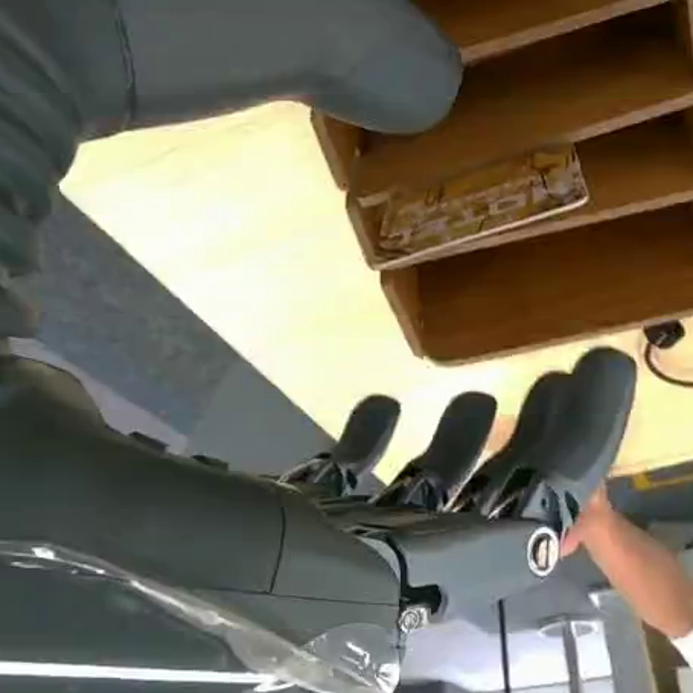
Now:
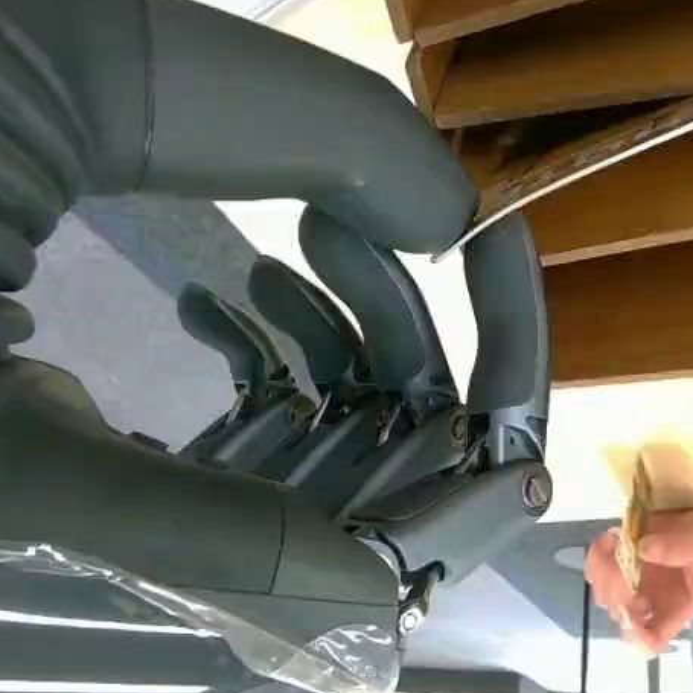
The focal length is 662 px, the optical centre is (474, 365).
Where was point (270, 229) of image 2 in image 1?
[172, 260]
